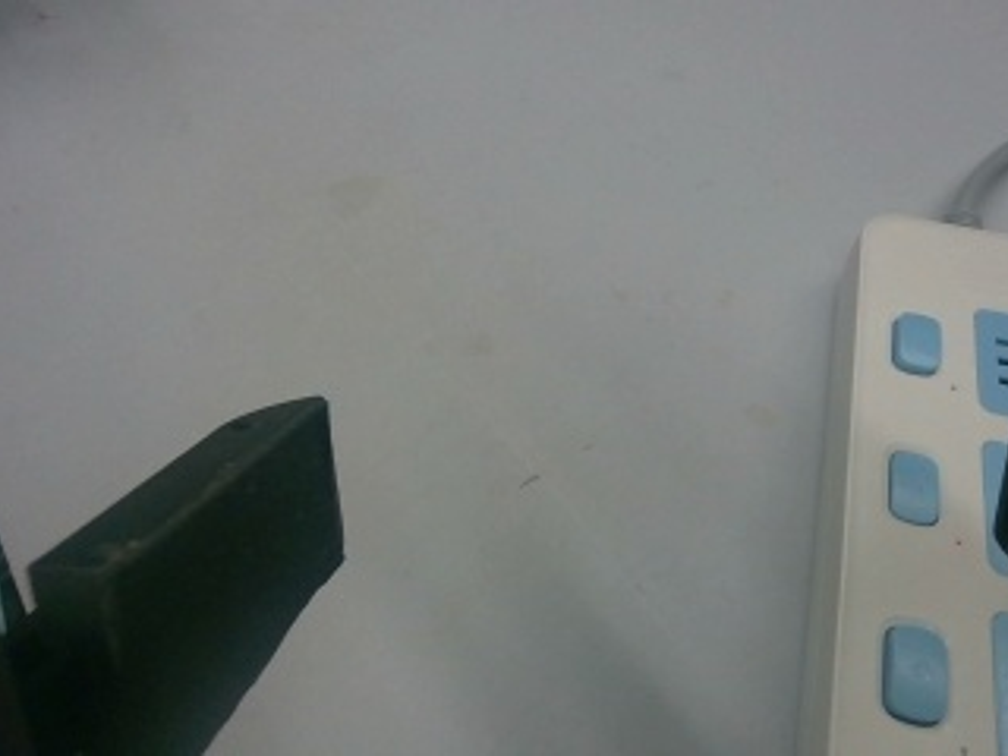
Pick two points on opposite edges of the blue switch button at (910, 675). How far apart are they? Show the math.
True size ≈ 1.3 cm
Endpoints: (883, 675), (946, 675)
Size in pixels = 946 - 883 = 63 px
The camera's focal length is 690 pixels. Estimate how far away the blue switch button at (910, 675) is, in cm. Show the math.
Depth = focal length × true size / size in pixels = 690 × 1.3 / 63 = 14.2 cm
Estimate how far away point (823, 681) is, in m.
0.15
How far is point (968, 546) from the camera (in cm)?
15.2
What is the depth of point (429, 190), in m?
0.26
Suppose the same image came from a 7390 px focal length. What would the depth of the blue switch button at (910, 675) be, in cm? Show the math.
Depth = focal length × true size / size in pixels = 7390 × 1.3 / 63 = 152.5 cm
